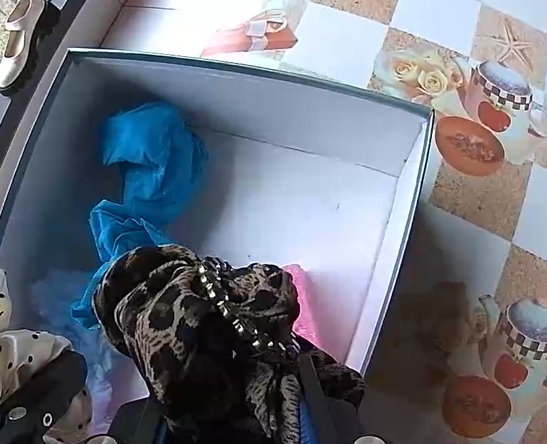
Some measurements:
the depth at the spot at (420, 129) (centimeters)? Reply in plain English.

About 19.0 cm.

Work out how far the spot at (265, 394) is from the crumpled leopard-print cloth at (228, 359). Measure in centimeters. Reply in plain English.

Around 1.1 cm, point to point.

Please tell me the depth of the crumpled leopard-print cloth at (228, 359) as seen from the camera. Measure in centimeters. Reply in plain English.

8.9 cm or so.

For the log: distance between the spot at (462, 146) and the spot at (420, 129) (centimeters)? Reply in plain English.

Around 9.6 cm.

Estimate, in the real 3D scene, the distance from the spot at (305, 442) to the spot at (392, 325). Measure in centimeters. Reply in plain English.

About 18.6 cm, straight-line.

Which is the far one, the spot at (392, 325) or the spot at (290, 378)? Reply in plain English.

Looks like the spot at (392, 325).

Work out how far the spot at (305, 442) is from the camera's viewpoint. Measure in centimeters. Reply in plain English.

Roughly 7.9 cm.

